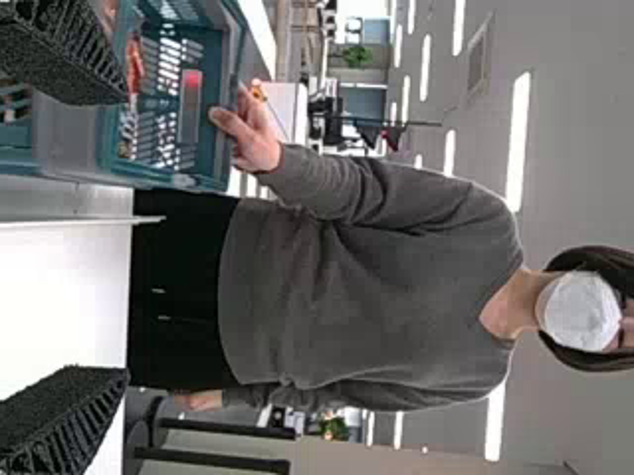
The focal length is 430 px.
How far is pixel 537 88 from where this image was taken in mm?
3789

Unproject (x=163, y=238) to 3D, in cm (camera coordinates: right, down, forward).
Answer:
(-27.1, 0.2, 74.2)

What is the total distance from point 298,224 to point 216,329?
0.235 m

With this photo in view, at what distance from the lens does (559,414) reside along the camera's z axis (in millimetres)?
3060

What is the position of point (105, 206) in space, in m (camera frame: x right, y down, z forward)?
(-0.271, -0.039, 0.535)

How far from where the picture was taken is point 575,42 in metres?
3.255

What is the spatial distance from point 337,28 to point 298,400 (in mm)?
10598

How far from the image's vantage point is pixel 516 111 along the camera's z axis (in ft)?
13.518

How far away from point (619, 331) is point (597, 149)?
261.9 cm

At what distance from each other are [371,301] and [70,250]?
46.6cm

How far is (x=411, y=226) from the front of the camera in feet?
2.467

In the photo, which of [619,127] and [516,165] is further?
[516,165]

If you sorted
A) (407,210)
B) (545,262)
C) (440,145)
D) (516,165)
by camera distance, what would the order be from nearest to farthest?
1. (407,210)
2. (545,262)
3. (516,165)
4. (440,145)

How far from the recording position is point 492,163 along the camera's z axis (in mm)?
4734

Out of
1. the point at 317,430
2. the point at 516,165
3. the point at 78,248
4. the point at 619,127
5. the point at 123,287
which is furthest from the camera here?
the point at 317,430

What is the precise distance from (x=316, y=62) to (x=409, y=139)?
2.743 metres

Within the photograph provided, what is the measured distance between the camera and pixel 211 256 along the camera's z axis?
2.433 feet

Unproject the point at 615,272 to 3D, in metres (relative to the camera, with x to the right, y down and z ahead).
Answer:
(0.502, 0.059, 0.749)

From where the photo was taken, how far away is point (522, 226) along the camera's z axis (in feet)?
12.751

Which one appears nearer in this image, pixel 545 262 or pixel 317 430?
pixel 545 262

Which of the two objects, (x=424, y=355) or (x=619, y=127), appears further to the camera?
(x=619, y=127)

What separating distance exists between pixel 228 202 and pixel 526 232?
3615 millimetres

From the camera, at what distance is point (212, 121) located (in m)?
0.477
